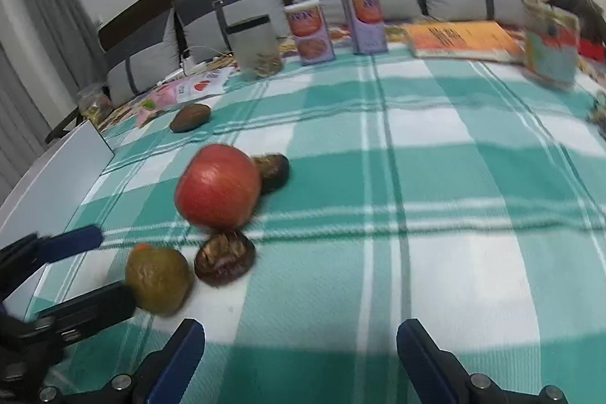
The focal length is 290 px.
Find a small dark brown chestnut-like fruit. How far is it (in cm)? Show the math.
Position in the image: (225, 256)
Edge pixels: (199, 279), (247, 238)
Span in the image = √((247 - 199)² + (279 - 238)²) = 63 px
Physical span ≈ 4.3 cm
Distance = focal length × physical span / span in the image = 290 × 4.3 / 63 = 19.8 cm
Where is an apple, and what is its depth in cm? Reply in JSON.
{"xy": [218, 191], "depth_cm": 18.2}
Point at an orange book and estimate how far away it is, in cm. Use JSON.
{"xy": [433, 40], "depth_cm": 34.7}
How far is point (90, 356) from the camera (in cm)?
18.5
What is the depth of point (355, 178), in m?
0.220
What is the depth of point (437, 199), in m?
0.184
